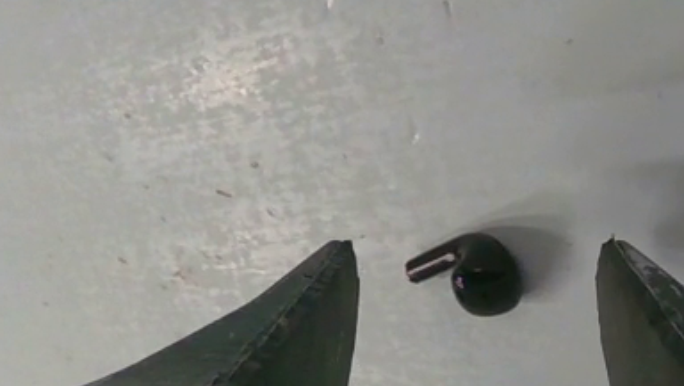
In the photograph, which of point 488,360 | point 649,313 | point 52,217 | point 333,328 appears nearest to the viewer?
point 649,313

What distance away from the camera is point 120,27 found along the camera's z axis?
232 mm

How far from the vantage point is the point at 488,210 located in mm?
167

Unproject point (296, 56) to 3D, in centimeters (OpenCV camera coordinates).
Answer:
(-1.0, -3.3, 19.0)

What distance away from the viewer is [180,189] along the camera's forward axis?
0.237m

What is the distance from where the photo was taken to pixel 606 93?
0.140 m

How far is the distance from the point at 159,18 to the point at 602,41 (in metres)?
0.129

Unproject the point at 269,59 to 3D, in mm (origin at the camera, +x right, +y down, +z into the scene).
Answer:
(-17, -33, 196)

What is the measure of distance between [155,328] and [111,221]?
0.038 meters

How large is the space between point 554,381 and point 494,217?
4.0cm

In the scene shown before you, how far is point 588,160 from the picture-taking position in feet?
0.482

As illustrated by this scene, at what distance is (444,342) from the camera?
7.38 inches

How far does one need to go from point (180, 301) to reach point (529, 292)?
128 millimetres

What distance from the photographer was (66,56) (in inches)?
9.99

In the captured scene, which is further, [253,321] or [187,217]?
[187,217]

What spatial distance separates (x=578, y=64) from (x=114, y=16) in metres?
0.143

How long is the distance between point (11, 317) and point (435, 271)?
22.0 centimetres

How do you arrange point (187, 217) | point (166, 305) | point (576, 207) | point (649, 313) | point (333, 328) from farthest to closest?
point (166, 305)
point (187, 217)
point (576, 207)
point (333, 328)
point (649, 313)

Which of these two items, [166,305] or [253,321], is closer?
[253,321]

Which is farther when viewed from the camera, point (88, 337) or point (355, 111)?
point (88, 337)

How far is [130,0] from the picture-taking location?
0.226m

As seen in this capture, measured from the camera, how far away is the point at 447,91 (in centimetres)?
16.4

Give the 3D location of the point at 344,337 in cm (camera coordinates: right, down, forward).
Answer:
(0.1, 2.5, 13.3)
